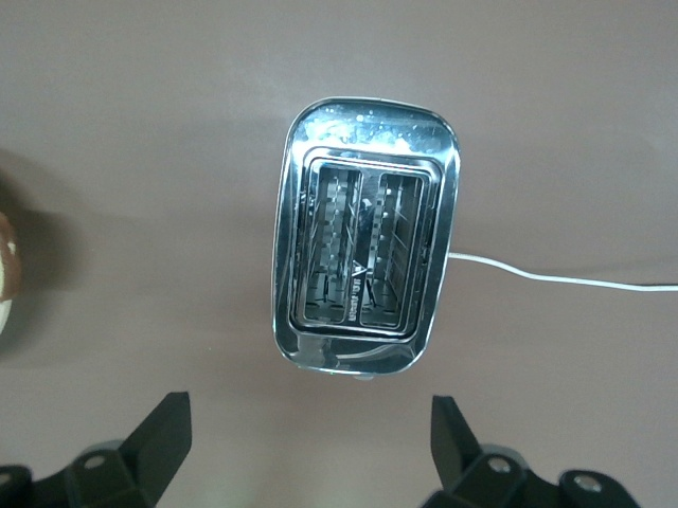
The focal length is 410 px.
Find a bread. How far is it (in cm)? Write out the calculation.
Pixel: (11, 265)
Opposite edges: (10, 225), (10, 298)
Size in the image = 298 - 225 = 73 px
Actual size: about 9.0 cm
Depth = focal length * actual size / size in the image = 410 * 9.0 / 73 = 50.5 cm
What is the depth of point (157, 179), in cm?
52.0
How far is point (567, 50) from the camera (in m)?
0.50
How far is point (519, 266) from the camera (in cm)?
55.9
